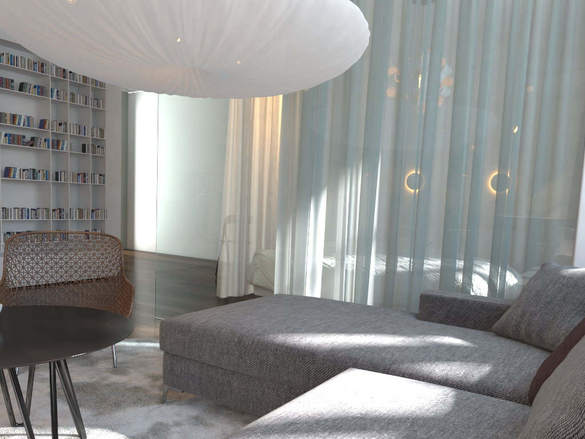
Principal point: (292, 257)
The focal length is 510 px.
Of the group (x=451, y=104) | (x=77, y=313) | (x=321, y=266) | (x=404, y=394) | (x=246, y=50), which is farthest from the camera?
(x=321, y=266)

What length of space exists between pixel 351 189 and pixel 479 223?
0.77m

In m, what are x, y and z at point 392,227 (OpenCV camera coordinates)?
(0.57, -0.17, 2.88)

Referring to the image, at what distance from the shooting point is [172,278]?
3.89 meters

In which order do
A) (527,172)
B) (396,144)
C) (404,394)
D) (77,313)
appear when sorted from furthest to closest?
(396,144) → (527,172) → (77,313) → (404,394)

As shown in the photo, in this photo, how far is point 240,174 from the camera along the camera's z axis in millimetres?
3456

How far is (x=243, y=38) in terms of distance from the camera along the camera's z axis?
165 centimetres

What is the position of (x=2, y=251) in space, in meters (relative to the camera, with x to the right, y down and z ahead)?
(-2.96, -0.06, 5.15)

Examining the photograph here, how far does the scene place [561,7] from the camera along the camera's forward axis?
7.71ft

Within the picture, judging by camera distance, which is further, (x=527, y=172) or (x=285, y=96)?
(x=285, y=96)

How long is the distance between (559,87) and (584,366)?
2.01 metres

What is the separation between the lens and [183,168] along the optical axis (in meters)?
3.75

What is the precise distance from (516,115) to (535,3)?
518 mm

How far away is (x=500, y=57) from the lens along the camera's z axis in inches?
98.9

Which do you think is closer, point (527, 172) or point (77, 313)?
point (77, 313)

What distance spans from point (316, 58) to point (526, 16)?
1.25m

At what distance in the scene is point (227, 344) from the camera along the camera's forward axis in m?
2.09

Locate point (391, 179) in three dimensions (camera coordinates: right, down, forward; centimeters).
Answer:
(56, -44, 287)

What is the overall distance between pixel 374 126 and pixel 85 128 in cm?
389

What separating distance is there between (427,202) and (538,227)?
0.57 meters

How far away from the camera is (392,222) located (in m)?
2.88

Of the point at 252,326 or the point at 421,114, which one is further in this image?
the point at 421,114

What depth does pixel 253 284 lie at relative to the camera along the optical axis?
3.46 metres
